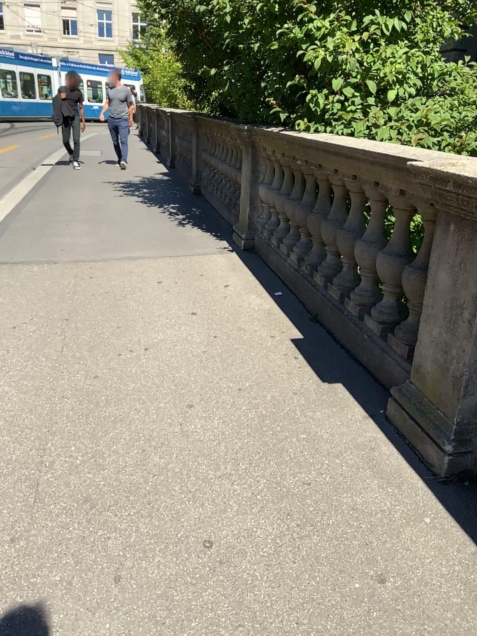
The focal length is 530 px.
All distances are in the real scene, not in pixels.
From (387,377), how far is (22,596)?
1643 millimetres

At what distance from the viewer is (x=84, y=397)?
2436mm

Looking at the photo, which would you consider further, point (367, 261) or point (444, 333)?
point (367, 261)

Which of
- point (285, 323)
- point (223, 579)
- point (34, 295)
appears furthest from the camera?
point (34, 295)

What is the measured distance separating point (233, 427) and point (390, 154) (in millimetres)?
1335

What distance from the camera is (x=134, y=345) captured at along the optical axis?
2.96 meters

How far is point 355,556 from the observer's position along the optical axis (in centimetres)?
160

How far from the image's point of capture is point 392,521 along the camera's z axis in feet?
5.68

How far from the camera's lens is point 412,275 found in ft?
7.77

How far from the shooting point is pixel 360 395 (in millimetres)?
2477

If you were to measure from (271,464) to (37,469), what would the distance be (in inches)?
34.2

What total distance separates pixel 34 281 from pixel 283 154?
2064mm

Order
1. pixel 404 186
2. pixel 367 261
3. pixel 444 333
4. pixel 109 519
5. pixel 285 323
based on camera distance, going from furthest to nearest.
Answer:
pixel 285 323
pixel 367 261
pixel 404 186
pixel 444 333
pixel 109 519

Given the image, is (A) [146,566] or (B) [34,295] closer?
(A) [146,566]

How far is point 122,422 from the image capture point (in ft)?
7.40

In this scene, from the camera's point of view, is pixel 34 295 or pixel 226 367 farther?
pixel 34 295

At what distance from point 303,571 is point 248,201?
3674 millimetres

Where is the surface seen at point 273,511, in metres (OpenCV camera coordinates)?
(0.11, 0.65, 1.77)

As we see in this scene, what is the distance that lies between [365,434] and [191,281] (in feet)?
6.92

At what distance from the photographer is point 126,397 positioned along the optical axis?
2.44 meters

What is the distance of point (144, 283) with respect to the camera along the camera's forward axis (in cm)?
388

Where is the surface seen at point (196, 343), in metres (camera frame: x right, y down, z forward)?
(-0.25, 0.15, 3.02)

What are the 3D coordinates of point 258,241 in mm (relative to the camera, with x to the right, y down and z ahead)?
(162, -647, 4562)
